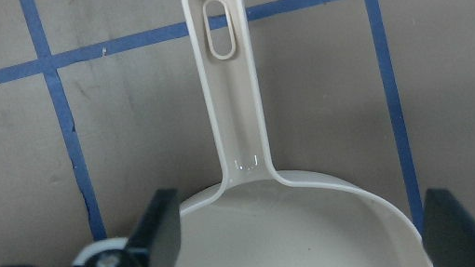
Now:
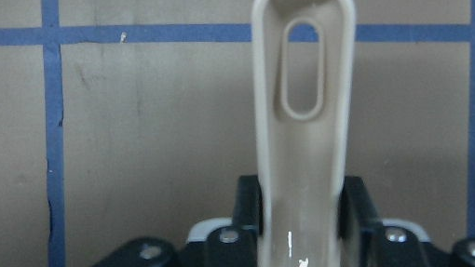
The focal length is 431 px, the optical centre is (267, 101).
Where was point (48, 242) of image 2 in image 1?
[89, 220]
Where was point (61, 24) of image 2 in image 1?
[53, 53]
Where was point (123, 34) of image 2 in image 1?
[103, 49]
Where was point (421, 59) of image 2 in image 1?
[331, 14]
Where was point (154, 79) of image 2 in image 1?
[136, 78]
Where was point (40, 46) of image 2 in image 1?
[41, 74]
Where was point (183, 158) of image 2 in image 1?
[175, 131]
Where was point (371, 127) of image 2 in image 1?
[307, 74]
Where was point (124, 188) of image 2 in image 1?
[136, 165]
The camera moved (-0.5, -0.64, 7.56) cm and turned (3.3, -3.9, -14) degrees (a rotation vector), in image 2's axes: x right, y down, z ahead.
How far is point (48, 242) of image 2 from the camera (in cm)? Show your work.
Match in image 1: (89, 220)
Lens distortion: small
Without the rotation = (89, 220) rotated by (-3.3, 3.9, 14) degrees = (94, 200)
Shift in x = 94 - 48 = 46 px
Pixels from centre = 94 - 267 = -173 px
Depth = (focal length * move right - pixels from centre * move ahead) / shift = (431 * (-0.5) - (-173) * 7.56) / 46 = (-215.5 - (-1307.88)) / 46 = 1092.38 / 46 = 23.7 cm
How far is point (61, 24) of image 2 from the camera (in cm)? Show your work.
Match in image 1: (53, 53)
Lens distortion: small
Without the rotation = (53, 53) rotated by (-3.3, 3.9, 14) degrees = (104, 34)
Shift in x = 104 - 61 = 43 px
Pixels from centre = 104 - 267 = -163 px
Depth = (focal length * move right - pixels from centre * move ahead) / shift = (431 * (-0.5) - (-163) * 7.56) / 43 = (-215.5 - (-1232.28)) / 43 = 1016.78 / 43 = 23.6 cm
